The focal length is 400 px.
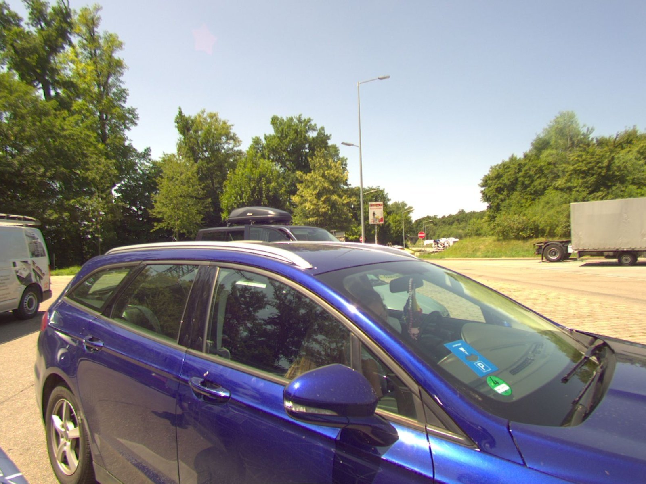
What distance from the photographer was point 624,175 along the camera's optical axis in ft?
118

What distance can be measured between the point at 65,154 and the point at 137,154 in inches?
635

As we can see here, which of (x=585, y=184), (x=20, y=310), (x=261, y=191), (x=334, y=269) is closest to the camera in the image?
(x=334, y=269)

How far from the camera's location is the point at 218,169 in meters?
52.0

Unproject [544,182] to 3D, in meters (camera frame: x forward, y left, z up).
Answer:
(46.19, -24.49, 6.49)

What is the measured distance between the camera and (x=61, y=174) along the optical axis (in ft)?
81.3

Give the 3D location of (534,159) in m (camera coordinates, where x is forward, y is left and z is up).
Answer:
(50.22, -25.51, 9.71)

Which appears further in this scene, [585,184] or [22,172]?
[585,184]

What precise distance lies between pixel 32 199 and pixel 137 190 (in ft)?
36.8

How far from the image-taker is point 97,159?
28.9 meters

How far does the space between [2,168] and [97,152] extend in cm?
876

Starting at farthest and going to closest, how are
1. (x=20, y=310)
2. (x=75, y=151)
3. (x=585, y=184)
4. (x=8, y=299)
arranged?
1. (x=585, y=184)
2. (x=75, y=151)
3. (x=20, y=310)
4. (x=8, y=299)

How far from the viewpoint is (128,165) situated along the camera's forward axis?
3910cm

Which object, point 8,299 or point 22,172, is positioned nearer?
point 8,299

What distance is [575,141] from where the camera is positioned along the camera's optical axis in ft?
142

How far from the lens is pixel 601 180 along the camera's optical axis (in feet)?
120

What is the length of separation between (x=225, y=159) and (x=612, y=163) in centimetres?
4004

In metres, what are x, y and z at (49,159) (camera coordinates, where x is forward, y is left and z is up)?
(26.40, 18.65, 5.46)

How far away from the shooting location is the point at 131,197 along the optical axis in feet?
119

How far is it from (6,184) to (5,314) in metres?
22.8

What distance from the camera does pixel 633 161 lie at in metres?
37.6

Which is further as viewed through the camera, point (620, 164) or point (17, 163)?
point (620, 164)

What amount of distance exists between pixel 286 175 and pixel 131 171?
106 feet
